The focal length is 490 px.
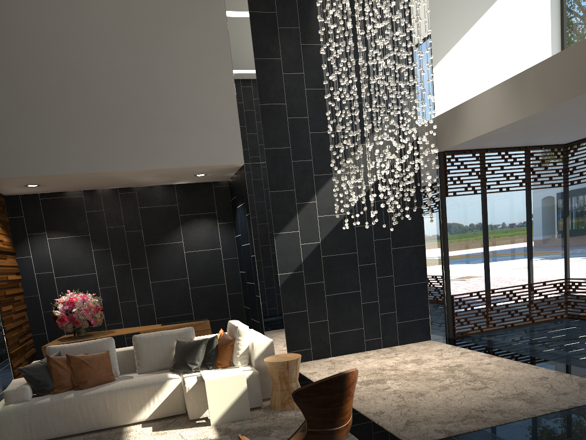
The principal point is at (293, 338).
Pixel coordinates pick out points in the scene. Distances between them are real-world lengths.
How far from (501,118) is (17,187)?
6191 mm

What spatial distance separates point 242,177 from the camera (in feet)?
22.2

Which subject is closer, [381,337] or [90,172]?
[90,172]

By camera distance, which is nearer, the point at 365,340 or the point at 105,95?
the point at 105,95

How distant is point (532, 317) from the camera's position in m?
8.08

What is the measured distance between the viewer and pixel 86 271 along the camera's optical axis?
24.1 feet

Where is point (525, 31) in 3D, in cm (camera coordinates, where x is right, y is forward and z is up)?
(352, 747, 465)

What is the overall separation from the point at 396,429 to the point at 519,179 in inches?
213

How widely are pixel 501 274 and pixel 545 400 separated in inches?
154

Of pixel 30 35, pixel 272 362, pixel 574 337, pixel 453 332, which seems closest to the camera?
pixel 272 362

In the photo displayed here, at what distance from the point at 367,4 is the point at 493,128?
2116 mm

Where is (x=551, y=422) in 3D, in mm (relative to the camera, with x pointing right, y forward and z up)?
(2102, 4005, -680)

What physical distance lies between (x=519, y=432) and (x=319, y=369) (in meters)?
3.11

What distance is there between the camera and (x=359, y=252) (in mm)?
7174

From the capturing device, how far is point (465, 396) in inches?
191

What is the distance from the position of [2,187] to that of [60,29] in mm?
2022

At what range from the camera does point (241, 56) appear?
635 cm

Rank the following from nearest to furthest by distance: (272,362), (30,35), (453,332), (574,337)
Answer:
(272,362), (30,35), (574,337), (453,332)

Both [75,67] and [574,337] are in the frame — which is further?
[574,337]

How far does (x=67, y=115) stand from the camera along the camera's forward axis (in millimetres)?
5874

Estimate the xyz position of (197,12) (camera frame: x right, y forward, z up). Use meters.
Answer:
(-1.19, 6.13, 4.05)

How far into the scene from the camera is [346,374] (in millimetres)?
2623

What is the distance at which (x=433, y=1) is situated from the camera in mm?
6990
